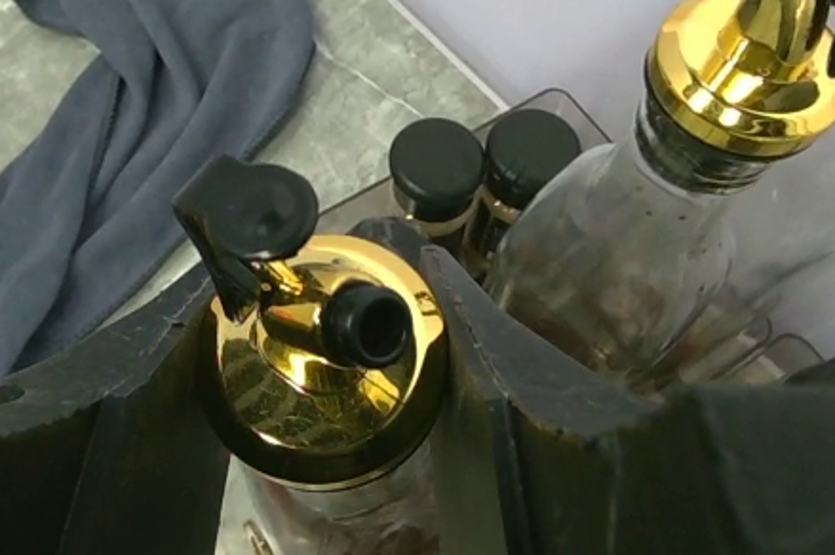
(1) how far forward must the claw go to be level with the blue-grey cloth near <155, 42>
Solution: I'd say 27.2 centimeters.
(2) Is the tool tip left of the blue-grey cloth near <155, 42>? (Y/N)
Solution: N.
